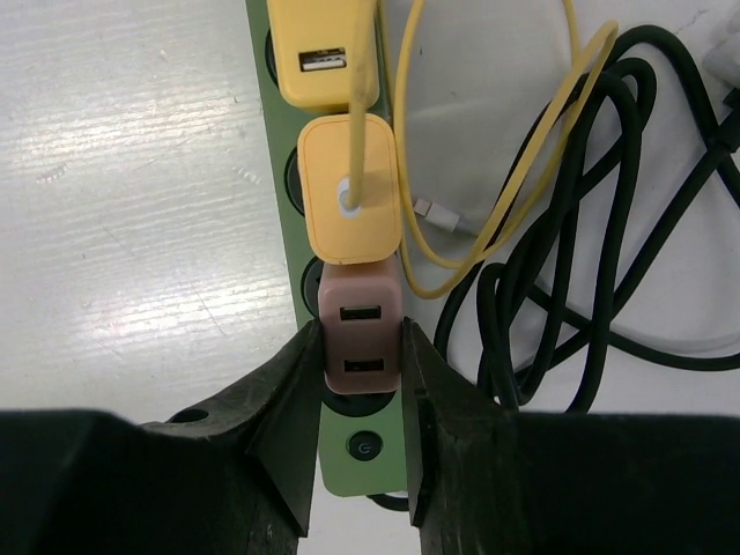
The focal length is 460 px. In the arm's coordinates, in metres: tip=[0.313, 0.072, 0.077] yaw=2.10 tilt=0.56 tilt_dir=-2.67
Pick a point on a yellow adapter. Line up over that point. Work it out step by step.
Yellow adapter: pixel (359, 236)
Spot straight below the gripper: (363, 331)
Offset right in the picture ≈ -0.001 m
Offset up in the picture ≈ 0.034 m
Picture right, in the arm's axes = (cos(yaw), sin(yaw)) = (cos(2.10), sin(2.10)) = (-0.505, 0.863)
Picture up, in the arm's axes = (-sin(yaw), cos(yaw)) = (-0.863, -0.505)
Move = offset right * picture right + offset up * picture up = -0.001 * (-0.505, 0.863) + 0.034 * (-0.863, -0.505) = (-0.029, -0.018) m
New position = tip + move = (0.313, 0.072) + (-0.029, -0.018) = (0.284, 0.054) m
Distance to move = sqrt((-0.029)^2 + (-0.018)^2) = 0.034 m
Lined up to begin with (within 0.02 m)? 0.034 >= 0.02, so no
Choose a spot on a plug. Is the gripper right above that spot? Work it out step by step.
Plug: pixel (361, 305)
Spot straight below the gripper: (363, 331)
Offset right in the picture ≈ 0.000 m
Offset up in the picture ≈ 0.013 m
Picture right, in the arm's axes = (cos(yaw), sin(yaw)) = (cos(2.10), sin(2.10)) = (-0.505, 0.863)
Picture up, in the arm's axes = (-sin(yaw), cos(yaw)) = (-0.863, -0.505)
Move = offset right * picture right + offset up * picture up = 0.000 * (-0.505, 0.863) + 0.013 * (-0.863, -0.505) = (-0.011, -0.007) m
New position = tip + move = (0.313, 0.072) + (-0.011, -0.007) = (0.302, 0.065) m
Distance to move = sqrt((-0.011)^2 + (-0.007)^2) = 0.013 m
Lined up (within 0.02 m)? 0.013 < 0.02, so yes
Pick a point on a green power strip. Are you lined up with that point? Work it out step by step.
Green power strip: pixel (348, 416)
Spot straight below the gripper: (363, 331)
Offset right in the picture ≈ -0.009 m
Offset up in the picture ≈ -0.062 m
Picture right, in the arm's axes = (cos(yaw), sin(yaw)) = (cos(2.10), sin(2.10)) = (-0.505, 0.863)
Picture up, in the arm's axes = (-sin(yaw), cos(yaw)) = (-0.863, -0.505)
Move = offset right * picture right + offset up * picture up = -0.009 * (-0.505, 0.863) + (-0.062) * (-0.863, -0.505) = (0.058, 0.024) m
New position = tip + move = (0.313, 0.072) + (0.058, 0.024) = (0.371, 0.096) m
Distance to move = sqrt(0.058^2 + 0.024^2) = 0.063 m
Lined up (within 0.02 m)? 0.063 >= 0.02, so no
